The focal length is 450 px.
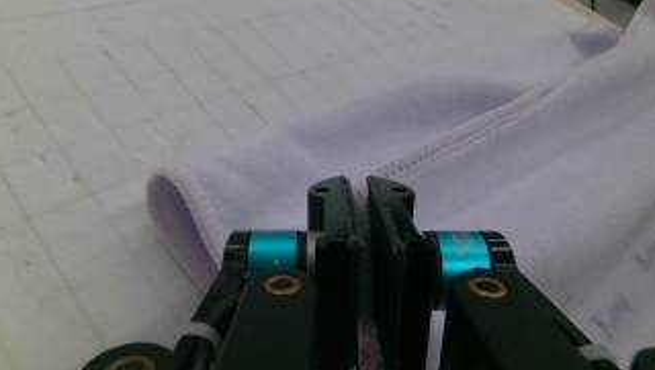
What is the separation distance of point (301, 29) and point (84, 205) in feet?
0.532

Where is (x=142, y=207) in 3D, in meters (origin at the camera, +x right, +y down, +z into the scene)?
(-0.064, 0.008, 0.152)

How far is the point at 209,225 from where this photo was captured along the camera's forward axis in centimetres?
12.2

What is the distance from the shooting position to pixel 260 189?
0.157 m

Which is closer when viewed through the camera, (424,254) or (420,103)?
(424,254)

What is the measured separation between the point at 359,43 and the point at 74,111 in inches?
6.38

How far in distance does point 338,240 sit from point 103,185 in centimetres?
10.8

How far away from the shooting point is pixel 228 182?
0.471 feet

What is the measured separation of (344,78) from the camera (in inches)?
9.44

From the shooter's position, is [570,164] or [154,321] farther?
[570,164]

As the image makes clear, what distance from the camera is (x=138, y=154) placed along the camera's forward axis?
166 millimetres

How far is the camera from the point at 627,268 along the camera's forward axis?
0.198 metres

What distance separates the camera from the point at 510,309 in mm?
67

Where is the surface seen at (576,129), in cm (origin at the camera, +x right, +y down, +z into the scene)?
(11.3, -2.5, 20.5)

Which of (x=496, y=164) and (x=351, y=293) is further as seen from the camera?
(x=496, y=164)

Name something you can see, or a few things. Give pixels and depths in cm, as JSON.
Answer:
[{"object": "towel", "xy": [537, 154], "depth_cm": 19.0}]

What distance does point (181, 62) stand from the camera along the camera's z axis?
20.7cm

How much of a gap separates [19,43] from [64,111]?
1.79 inches
